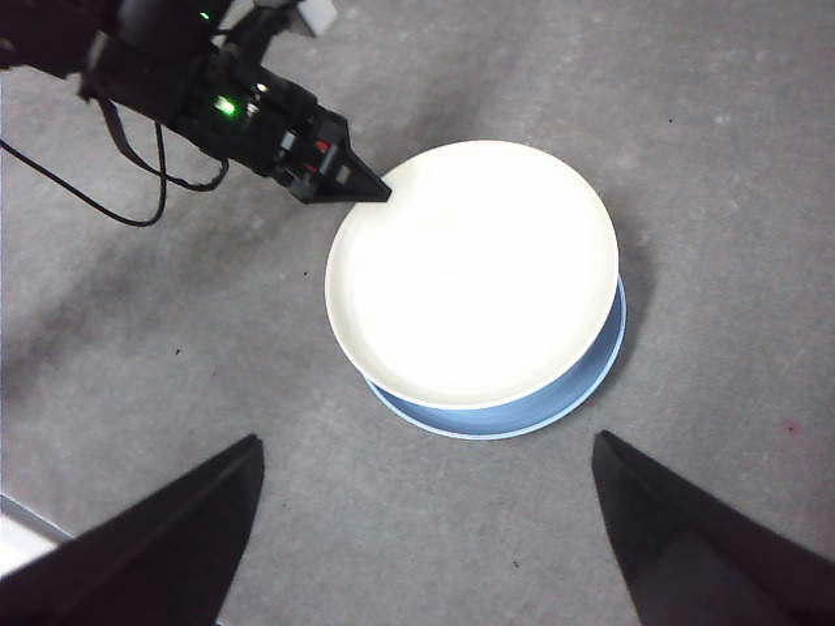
**Question:** Quick one: fingertip distance to the white plate at pixel 472,269? In cm, please.
**Answer:** Right now, the white plate at pixel 472,269 is 30.7 centimetres from the gripper tips.

**Question:** find the forward offset of the blue plate at pixel 574,378 from the fingertips along the tool axis
In cm, please.
**Answer:** The forward offset of the blue plate at pixel 574,378 from the gripper's fingertips along the tool axis is 24.7 centimetres.

**Question:** Lateral shift needed to align the end effector with the blue plate at pixel 574,378? In cm, please.
**Answer:** The TCP must translate sideways to align with the blue plate at pixel 574,378, by 9.8 centimetres right.

